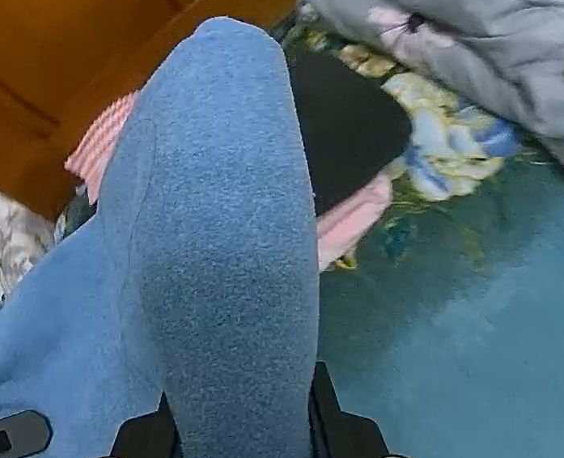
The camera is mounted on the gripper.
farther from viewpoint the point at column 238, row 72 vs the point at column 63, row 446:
the point at column 63, row 446
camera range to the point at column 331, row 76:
50.7 centimetres
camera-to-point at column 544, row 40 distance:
41.2 centimetres
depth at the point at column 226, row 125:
10.0 centimetres
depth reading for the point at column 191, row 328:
9.0 centimetres
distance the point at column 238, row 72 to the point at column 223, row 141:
2.1 centimetres
